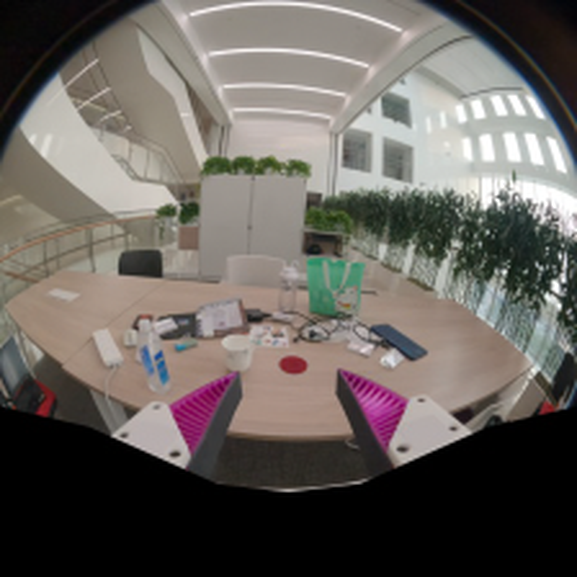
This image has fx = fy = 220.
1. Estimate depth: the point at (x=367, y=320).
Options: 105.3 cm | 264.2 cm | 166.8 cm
105.3 cm
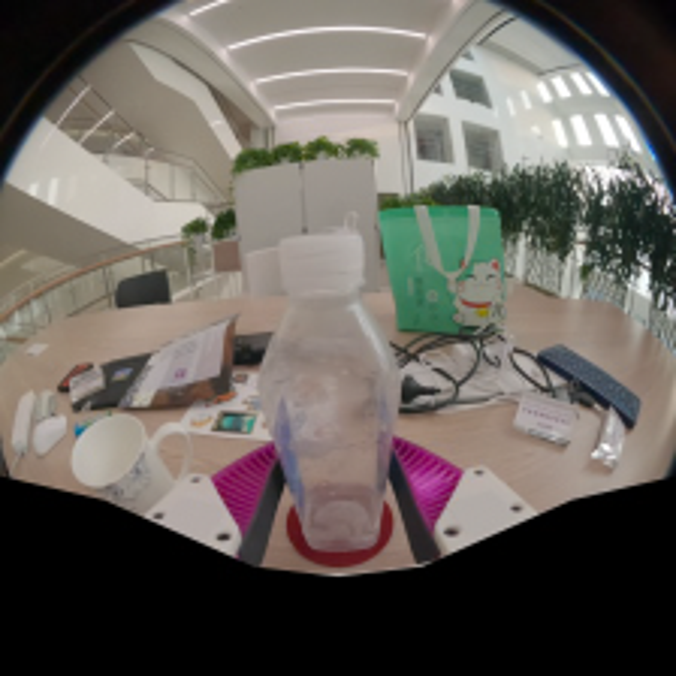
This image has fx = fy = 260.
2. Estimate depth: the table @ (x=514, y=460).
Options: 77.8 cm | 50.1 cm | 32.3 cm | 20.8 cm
20.8 cm
